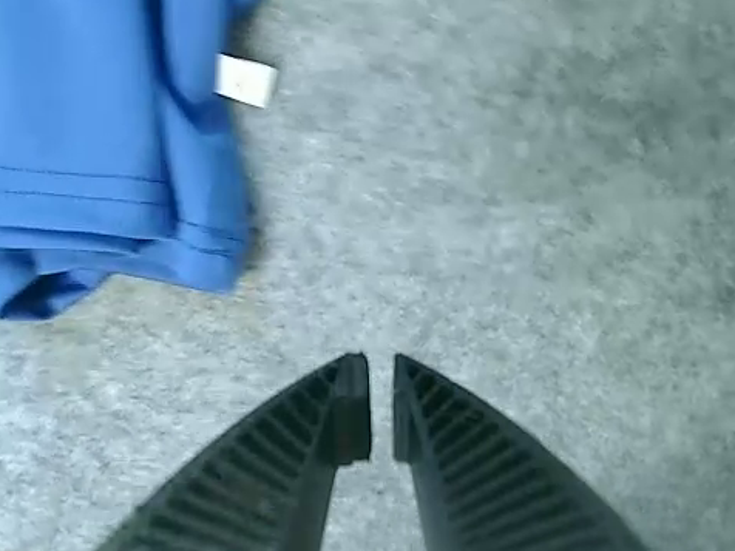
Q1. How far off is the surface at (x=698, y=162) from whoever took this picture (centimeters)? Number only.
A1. 20.2

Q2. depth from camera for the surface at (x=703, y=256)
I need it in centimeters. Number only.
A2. 21.5

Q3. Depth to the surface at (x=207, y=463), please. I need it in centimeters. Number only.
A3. 10.0

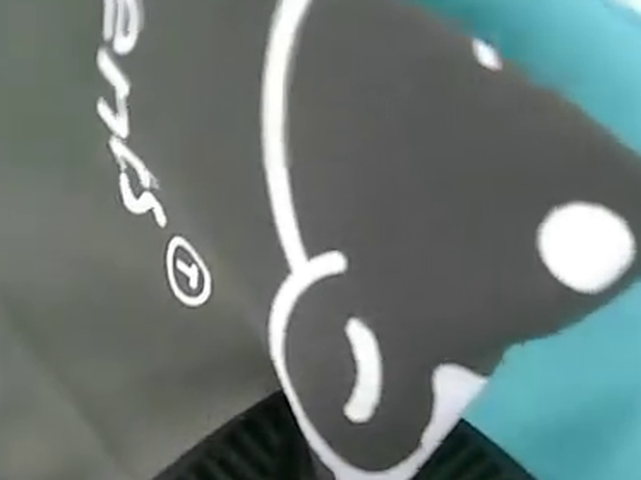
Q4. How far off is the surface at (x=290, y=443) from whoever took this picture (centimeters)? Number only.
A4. 11.6

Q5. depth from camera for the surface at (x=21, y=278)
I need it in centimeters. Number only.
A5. 20.2

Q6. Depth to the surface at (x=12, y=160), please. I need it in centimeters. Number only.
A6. 19.3

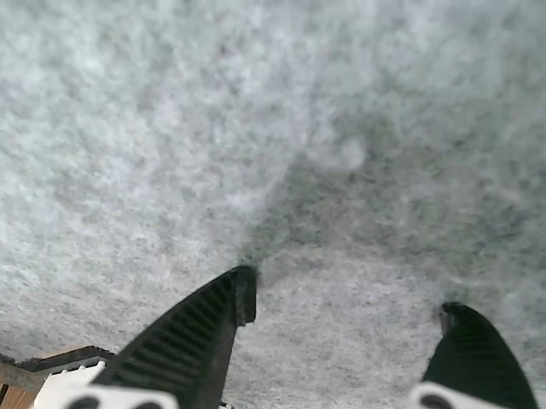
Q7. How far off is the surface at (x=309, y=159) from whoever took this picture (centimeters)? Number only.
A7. 9.7

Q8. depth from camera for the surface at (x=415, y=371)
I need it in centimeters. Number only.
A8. 14.6

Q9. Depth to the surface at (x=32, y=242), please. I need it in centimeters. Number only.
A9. 13.1

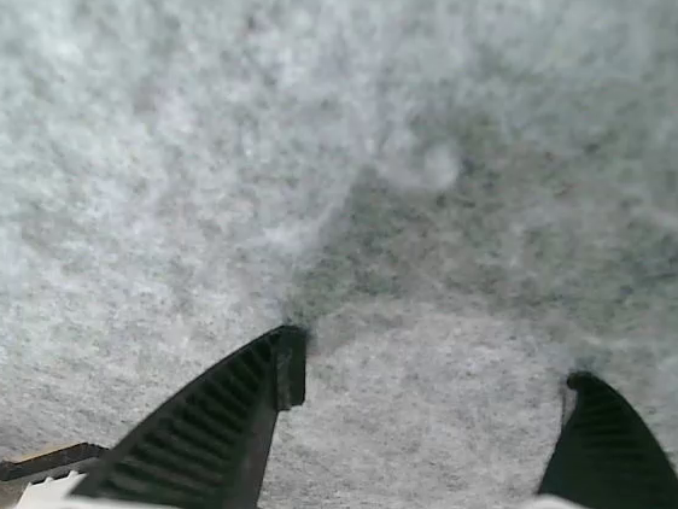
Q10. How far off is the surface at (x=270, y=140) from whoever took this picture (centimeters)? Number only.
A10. 8.6

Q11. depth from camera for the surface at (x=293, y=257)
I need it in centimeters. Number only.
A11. 10.3

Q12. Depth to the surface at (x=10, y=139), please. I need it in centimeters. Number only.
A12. 9.3

